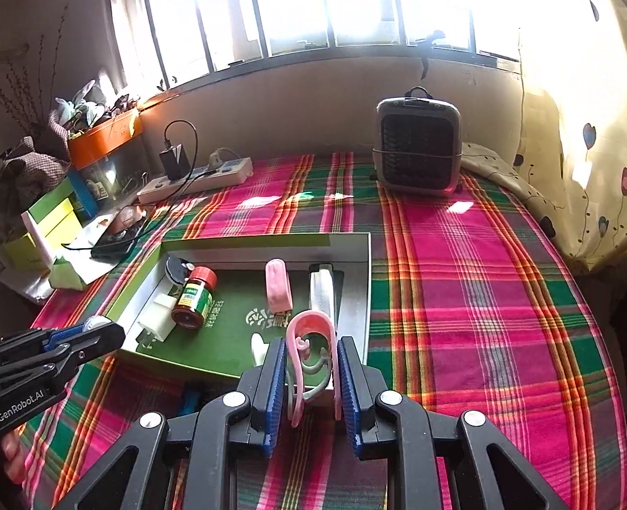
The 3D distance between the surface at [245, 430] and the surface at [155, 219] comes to 475 millimetres.
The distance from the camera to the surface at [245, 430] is 65 millimetres.
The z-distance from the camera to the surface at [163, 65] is 510 millimetres.
